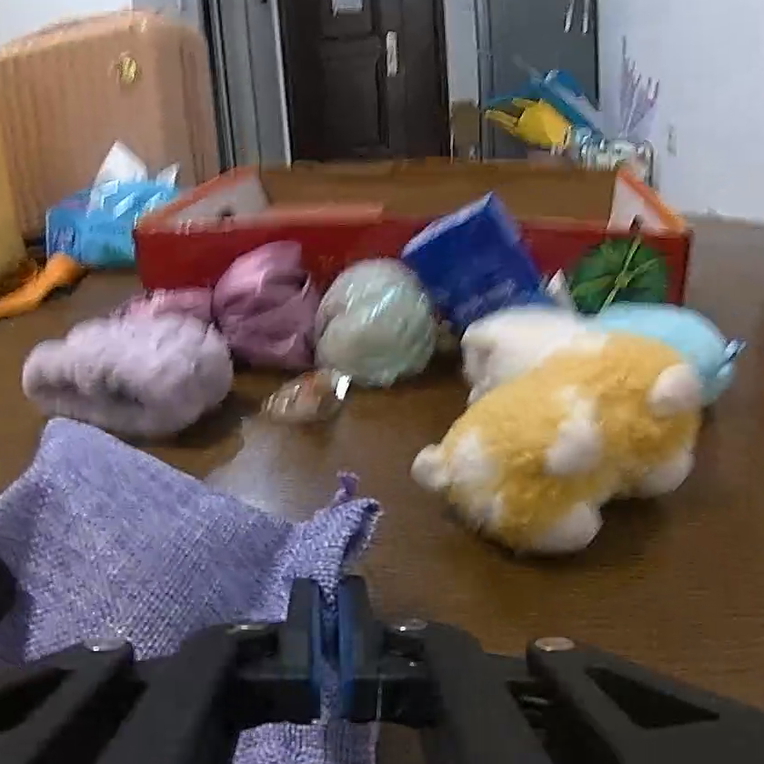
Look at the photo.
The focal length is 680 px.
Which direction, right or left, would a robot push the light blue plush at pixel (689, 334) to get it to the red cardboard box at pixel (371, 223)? Left.
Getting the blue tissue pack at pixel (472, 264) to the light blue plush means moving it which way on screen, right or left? Right.
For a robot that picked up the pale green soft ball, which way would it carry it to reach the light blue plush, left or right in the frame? Right.
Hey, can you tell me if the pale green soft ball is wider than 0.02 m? Yep.
